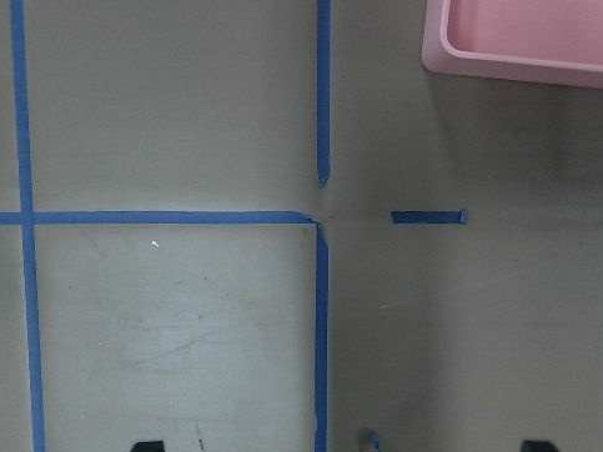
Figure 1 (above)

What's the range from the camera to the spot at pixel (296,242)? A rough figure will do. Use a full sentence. Seen from the camera, the spot at pixel (296,242) lies at a depth of 0.47 metres.
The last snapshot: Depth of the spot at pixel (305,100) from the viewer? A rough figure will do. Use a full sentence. Looking through the camera, the spot at pixel (305,100) is about 0.46 metres away.
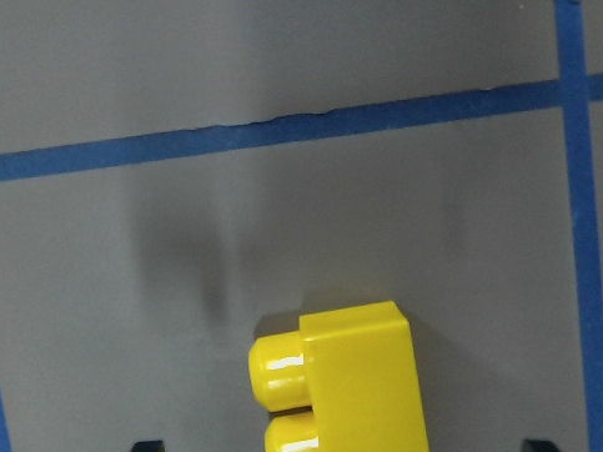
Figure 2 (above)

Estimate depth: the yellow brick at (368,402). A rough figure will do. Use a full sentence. Judging by eye, the yellow brick at (368,402) is 0.20 metres from the camera.
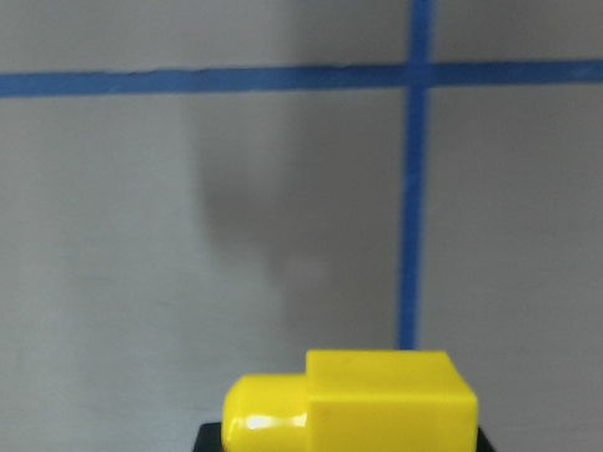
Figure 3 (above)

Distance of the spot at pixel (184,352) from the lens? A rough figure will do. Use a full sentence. Judging by eye, the spot at pixel (184,352) is 0.27 metres from the camera.
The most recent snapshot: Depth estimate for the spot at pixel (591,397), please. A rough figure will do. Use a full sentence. Along the camera's viewing axis, the spot at pixel (591,397) is 0.29 metres out.
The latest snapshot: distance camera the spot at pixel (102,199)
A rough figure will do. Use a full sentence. The camera is separated from the spot at pixel (102,199) by 0.26 metres.
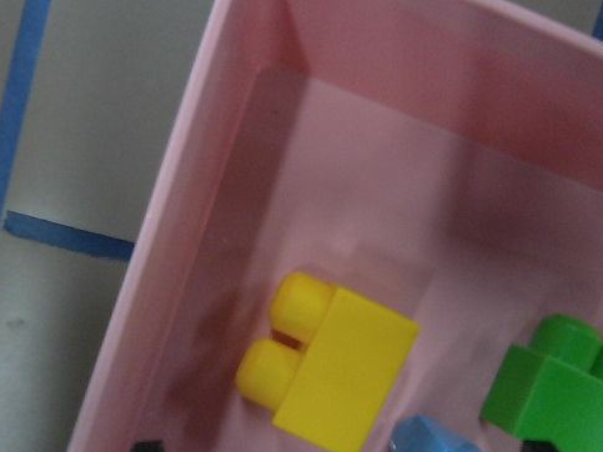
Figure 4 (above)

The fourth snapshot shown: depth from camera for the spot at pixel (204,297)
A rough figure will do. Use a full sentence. From where the picture was taken, the spot at pixel (204,297) is about 0.26 metres away.
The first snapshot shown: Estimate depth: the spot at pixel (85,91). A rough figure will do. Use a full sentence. Looking through the camera, the spot at pixel (85,91) is about 0.46 metres away.
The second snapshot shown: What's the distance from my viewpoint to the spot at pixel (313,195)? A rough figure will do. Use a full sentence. The range from the camera to the spot at pixel (313,195) is 0.22 metres.
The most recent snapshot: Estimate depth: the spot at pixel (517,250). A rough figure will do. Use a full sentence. The spot at pixel (517,250) has a depth from the camera of 0.27 metres.
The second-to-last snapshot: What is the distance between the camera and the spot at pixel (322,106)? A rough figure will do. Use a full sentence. The spot at pixel (322,106) appears at a camera distance of 0.26 metres.
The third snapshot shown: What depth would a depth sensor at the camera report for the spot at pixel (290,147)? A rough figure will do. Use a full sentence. Looking through the camera, the spot at pixel (290,147) is about 0.26 metres away.
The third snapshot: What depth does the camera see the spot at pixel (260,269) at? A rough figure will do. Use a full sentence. Seen from the camera, the spot at pixel (260,269) lies at a depth of 0.27 metres.
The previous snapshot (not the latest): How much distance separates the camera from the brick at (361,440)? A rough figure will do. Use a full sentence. The picture puts the brick at (361,440) at a depth of 0.13 metres.
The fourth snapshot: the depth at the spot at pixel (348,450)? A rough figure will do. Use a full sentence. In camera coordinates, the spot at pixel (348,450) has a depth of 0.23 metres.
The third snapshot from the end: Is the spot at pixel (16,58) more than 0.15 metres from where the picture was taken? Yes.
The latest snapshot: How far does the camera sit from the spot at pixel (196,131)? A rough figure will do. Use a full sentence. The camera sees the spot at pixel (196,131) at a depth of 0.17 metres.
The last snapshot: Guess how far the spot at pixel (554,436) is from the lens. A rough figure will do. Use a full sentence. The z-distance from the camera to the spot at pixel (554,436) is 0.24 metres.
